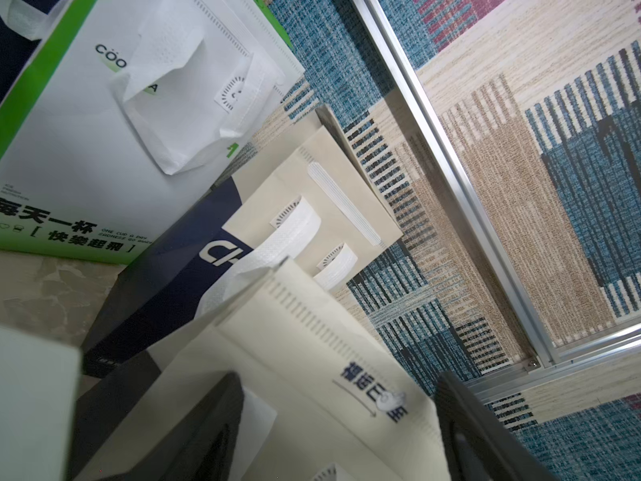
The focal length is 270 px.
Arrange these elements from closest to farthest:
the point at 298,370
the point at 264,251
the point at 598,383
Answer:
the point at 298,370 < the point at 264,251 < the point at 598,383

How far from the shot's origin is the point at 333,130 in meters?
0.198

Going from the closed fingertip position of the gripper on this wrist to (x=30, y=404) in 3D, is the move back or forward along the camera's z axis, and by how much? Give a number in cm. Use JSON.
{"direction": "back", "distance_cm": 5.0}

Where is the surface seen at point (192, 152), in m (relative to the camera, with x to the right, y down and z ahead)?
(-0.103, -0.066, 0.226)

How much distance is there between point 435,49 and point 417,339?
1.647 feet

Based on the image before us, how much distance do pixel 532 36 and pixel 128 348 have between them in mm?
591

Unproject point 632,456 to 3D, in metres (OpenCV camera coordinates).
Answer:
(0.434, 0.281, 0.349)

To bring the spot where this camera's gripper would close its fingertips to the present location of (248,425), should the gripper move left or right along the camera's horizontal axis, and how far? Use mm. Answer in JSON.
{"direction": "left", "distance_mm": 32}

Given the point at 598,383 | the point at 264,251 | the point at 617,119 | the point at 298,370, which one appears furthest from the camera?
the point at 598,383

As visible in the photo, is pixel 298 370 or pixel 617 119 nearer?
pixel 298 370

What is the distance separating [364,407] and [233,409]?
45 millimetres

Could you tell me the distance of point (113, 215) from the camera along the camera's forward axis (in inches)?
9.94

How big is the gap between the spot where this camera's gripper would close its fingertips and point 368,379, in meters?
0.011

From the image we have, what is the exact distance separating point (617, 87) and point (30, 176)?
66.7cm

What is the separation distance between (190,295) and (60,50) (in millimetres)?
160

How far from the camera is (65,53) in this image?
0.171 m

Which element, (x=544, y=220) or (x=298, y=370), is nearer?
(x=298, y=370)

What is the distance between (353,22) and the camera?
1.371 feet

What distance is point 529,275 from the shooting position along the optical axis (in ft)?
1.550

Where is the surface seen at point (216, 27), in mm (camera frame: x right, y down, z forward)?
(-70, -134, 187)

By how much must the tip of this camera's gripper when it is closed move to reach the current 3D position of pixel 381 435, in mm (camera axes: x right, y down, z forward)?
(16, 17, 3)

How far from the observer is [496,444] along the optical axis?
0.200 ft

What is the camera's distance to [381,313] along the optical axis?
57.1 cm

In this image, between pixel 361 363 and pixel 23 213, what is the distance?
0.917 feet

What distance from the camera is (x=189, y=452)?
0.068m

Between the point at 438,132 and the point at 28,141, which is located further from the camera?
the point at 438,132

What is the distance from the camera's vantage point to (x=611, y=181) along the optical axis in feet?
1.288
